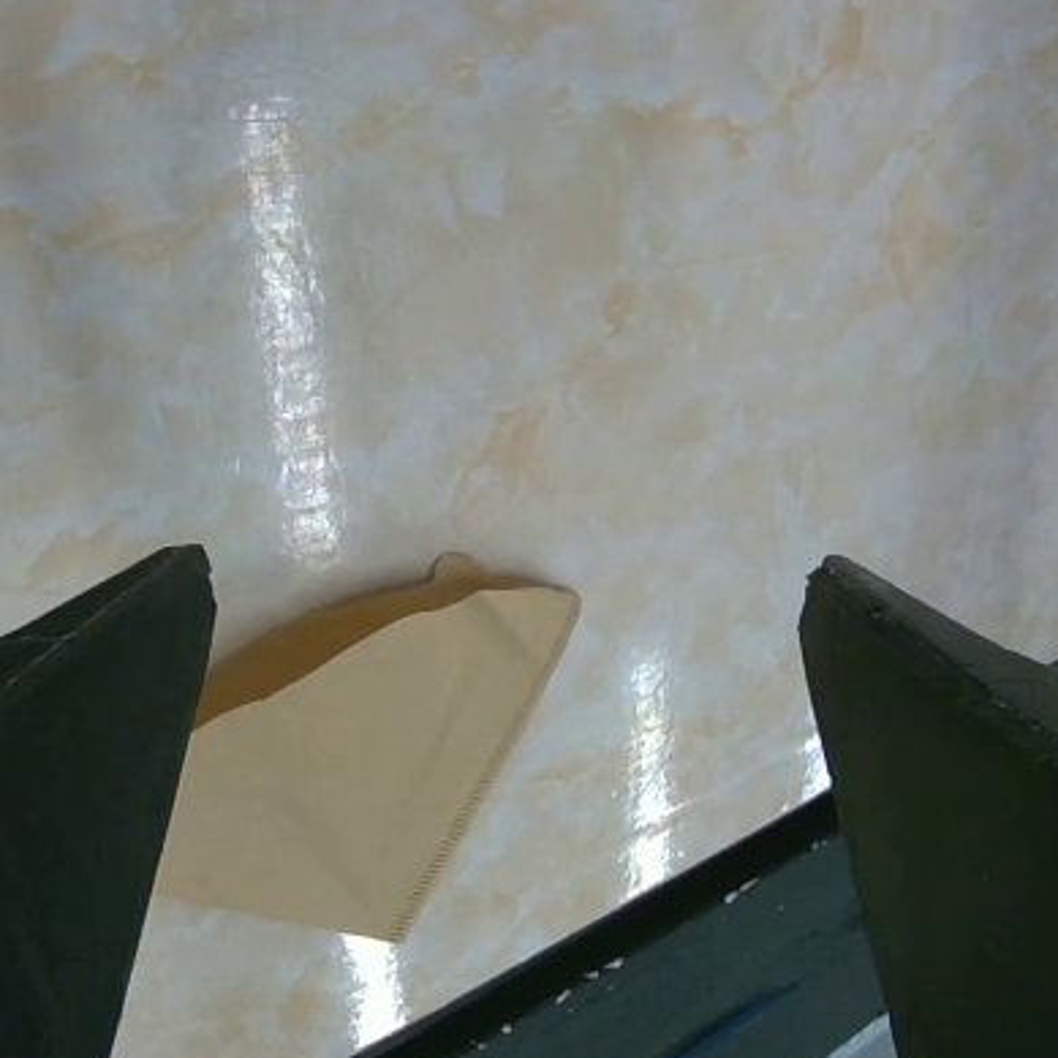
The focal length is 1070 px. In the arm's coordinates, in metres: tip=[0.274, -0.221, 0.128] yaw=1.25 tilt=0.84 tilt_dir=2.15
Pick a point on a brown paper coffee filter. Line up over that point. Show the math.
Brown paper coffee filter: at (354, 732)
Spot straight below the gripper: (220, 431)
Error right in the picture ≈ 0.026 m
Error up in the picture ≈ -0.080 m
Picture right, in the arm's axes = (cos(yaw), sin(yaw)) = (cos(1.25), sin(1.25)) = (0.315, 0.949)
Picture up, in the arm's axes = (-sin(yaw), cos(yaw)) = (-0.949, 0.315)
Move = error right × picture right + error up × picture up = 0.026 × (0.315, 0.949) + (-0.080) × (-0.949, 0.315) = (0.084, -0.001) m
Target = tip + move = (0.274, -0.221) + (0.084, -0.001) = (0.358, -0.222) m
Distance to move = √(0.084² + (-0.001)²) = 0.084 m
Lined up before the move (within 0.02 m)? 0.084 ≥ 0.02, so no
